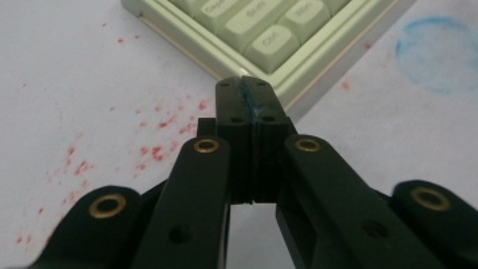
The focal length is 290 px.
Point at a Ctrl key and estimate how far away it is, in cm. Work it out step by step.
Pixel: (271, 47)
Edge pixels: (257, 63), (289, 31)
Apparent size = sqrt((289 - 257)^2 + (63 - 31)^2) = 45 px
Real size ≈ 2.1 cm
Depth = focal length * real size / apparent size = 290 * 2.1 / 45 = 13.5 cm
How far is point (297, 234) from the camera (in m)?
0.074
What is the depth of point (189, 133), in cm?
15.5
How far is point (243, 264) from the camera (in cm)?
12.2
